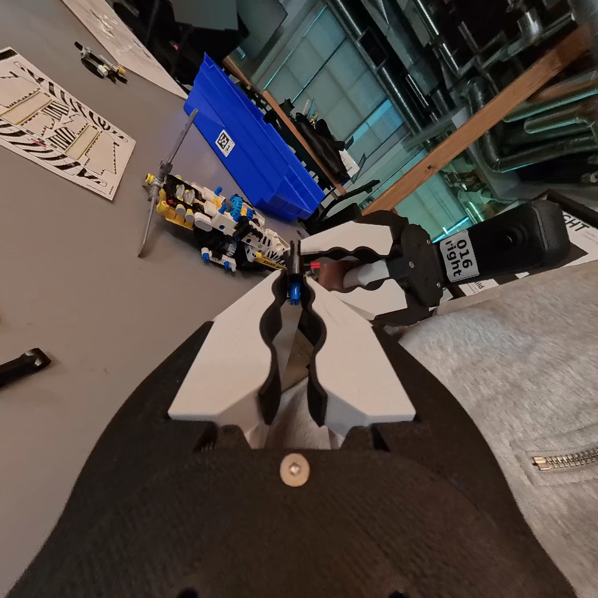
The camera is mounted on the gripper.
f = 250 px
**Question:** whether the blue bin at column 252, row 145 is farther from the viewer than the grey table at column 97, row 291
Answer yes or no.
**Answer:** Yes

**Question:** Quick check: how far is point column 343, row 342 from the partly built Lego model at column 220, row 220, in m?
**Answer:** Roughly 0.196 metres

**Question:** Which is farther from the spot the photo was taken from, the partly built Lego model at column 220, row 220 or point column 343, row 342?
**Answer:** The partly built Lego model at column 220, row 220

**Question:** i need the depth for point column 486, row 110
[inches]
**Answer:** Roughly 89.0 inches

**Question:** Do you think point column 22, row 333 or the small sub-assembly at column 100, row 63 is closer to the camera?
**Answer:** Point column 22, row 333

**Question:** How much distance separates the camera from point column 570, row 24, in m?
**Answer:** Roughly 2.068 metres

